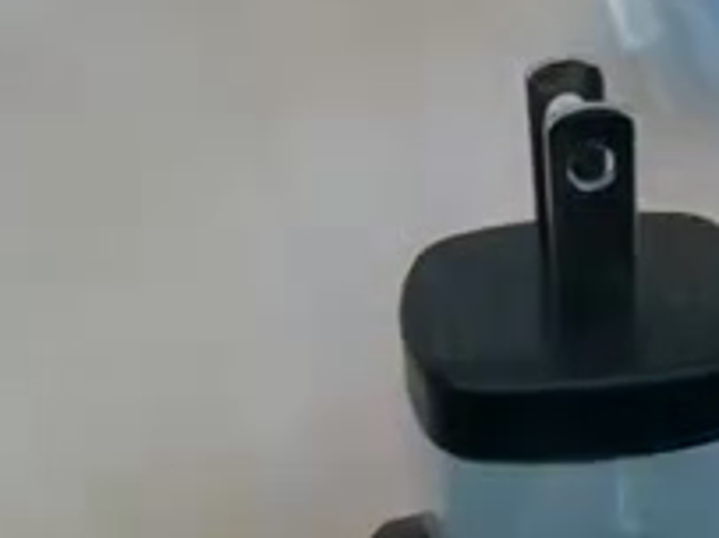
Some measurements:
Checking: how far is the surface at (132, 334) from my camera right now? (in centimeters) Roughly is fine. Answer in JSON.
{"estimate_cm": 19}
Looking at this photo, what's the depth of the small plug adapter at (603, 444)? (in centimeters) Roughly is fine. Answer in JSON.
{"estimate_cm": 8}
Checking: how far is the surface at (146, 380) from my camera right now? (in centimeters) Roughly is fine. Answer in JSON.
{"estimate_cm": 19}
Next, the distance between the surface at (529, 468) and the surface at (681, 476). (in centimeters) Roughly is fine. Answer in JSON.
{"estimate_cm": 1}
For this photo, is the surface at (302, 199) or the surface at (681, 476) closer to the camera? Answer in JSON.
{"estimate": "surface at (681, 476)"}
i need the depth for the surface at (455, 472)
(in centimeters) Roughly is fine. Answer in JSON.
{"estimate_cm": 9}
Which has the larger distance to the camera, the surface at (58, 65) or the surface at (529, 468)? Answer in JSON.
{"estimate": "surface at (58, 65)"}
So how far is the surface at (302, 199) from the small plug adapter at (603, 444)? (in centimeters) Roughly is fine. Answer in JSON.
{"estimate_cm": 13}
